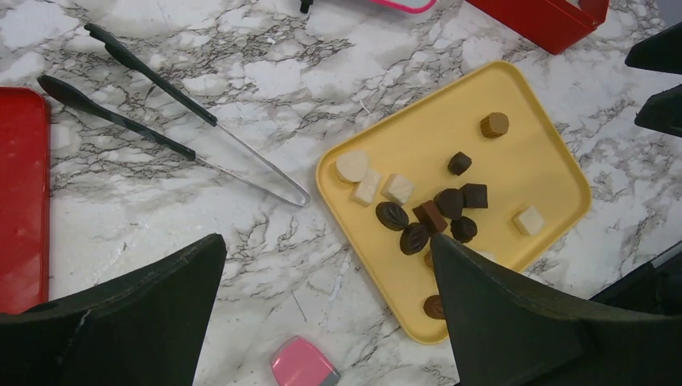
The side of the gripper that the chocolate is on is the right.
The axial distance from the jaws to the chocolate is 14.6 cm.
